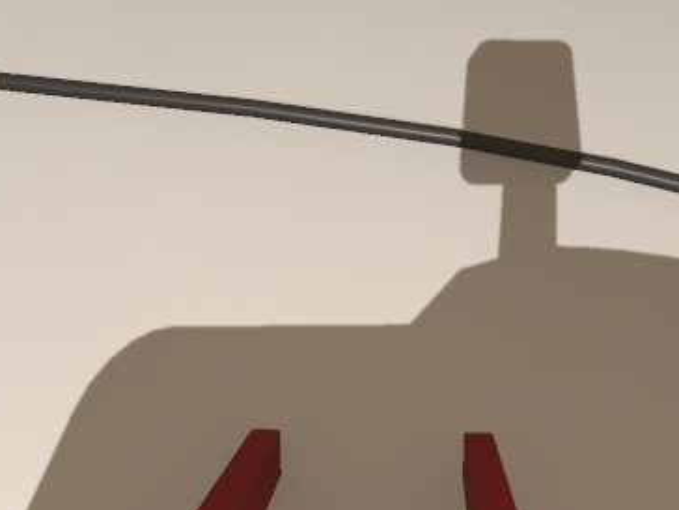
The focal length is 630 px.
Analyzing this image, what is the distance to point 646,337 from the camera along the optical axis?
152mm

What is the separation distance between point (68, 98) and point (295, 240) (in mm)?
100

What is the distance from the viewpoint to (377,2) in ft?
0.85

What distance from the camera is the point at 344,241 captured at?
0.18 meters

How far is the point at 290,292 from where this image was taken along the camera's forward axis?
166mm

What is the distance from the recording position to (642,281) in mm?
163

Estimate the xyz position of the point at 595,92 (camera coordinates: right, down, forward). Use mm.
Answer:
(93, -59, 218)

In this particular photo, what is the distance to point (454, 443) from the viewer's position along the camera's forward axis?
0.14m

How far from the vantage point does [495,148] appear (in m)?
0.19

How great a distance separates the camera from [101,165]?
0.653 feet

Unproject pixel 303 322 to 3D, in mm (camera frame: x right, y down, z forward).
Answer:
(-9, 17, 160)

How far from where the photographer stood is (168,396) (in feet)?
0.49

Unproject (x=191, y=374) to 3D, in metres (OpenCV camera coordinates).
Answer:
(-0.034, 0.028, 0.152)
